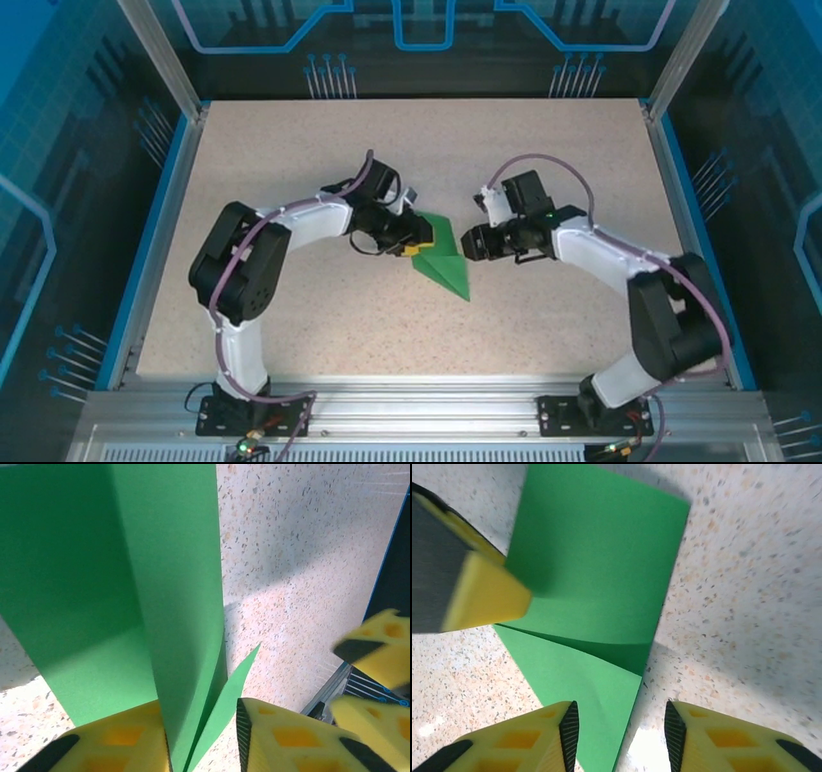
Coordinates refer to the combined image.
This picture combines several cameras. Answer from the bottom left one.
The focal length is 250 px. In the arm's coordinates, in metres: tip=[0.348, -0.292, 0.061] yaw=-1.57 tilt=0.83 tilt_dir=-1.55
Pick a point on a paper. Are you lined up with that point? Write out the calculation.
Paper: at (173, 592)
Where the gripper would land if lowered vertically: (141, 660)
Gap right in the image ≈ 0.018 m
Gap up in the image ≈ 0.031 m
Image right, in the arm's axes = (cos(yaw), sin(yaw)) = (cos(-1.57), sin(-1.57)) = (0.001, -1.000)
Image up, in the arm's axes = (-sin(yaw), cos(yaw)) = (1.000, 0.001)
Move = gap right × image right + gap up × image up = 0.018 × (0.001, -1.000) + 0.031 × (1.000, 0.001) = (0.031, -0.018) m
Target = tip + move = (0.348, -0.292) + (0.031, -0.018) = (0.379, -0.310) m
Distance to move = √(0.031² + (-0.018)²) = 0.036 m
Lined up (within 0.02 m)? 0.036 ≥ 0.02, so no
